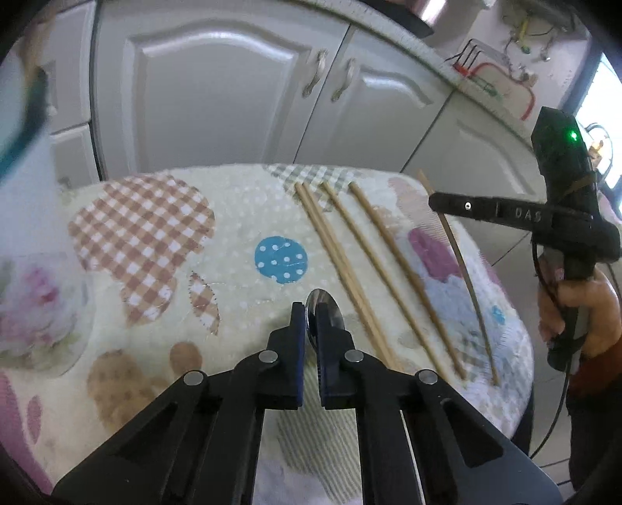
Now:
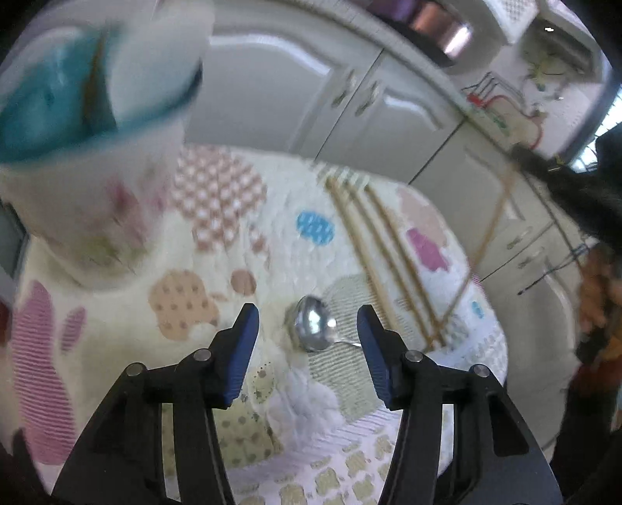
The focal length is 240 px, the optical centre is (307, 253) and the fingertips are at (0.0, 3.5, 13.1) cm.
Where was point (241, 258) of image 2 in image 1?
[180, 325]
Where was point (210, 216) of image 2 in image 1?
[142, 270]
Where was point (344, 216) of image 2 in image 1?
[320, 234]
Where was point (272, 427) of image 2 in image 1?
out of view
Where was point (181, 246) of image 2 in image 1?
[111, 318]
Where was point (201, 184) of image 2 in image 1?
[133, 228]
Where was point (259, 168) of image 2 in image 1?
[205, 189]
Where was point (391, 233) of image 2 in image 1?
[386, 243]
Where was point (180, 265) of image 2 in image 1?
[112, 344]
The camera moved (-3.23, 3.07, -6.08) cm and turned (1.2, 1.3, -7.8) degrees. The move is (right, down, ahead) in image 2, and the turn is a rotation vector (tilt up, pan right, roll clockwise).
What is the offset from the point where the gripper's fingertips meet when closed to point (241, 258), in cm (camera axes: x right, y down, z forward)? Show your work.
Same point in image 1: (180, 325)
Lens distortion: too large to triangulate
Depth by eye: about 18.2 cm
Right of the camera: about -5.2 cm
Down from the camera: about 0.4 cm
From the fingertips = (right, down, depth) - fingertips = (-5.2, 0.4, 18.2) - (0.0, 3.5, 13.1) = (-5.2, -3.1, 5.1) cm
Between the fingers? no
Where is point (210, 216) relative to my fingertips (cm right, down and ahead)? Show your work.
Same point in image 1: (142, 270)
Lens distortion: too large to triangulate
Depth by eye: about 19.1 cm
Right of the camera: about -8.3 cm
Down from the camera: about -3.2 cm
From the fingertips = (right, down, depth) - fingertips = (-8.3, -3.2, 19.1) - (0.0, 3.5, 13.1) = (-8.3, -6.7, 6.0) cm
Between the fingers? no
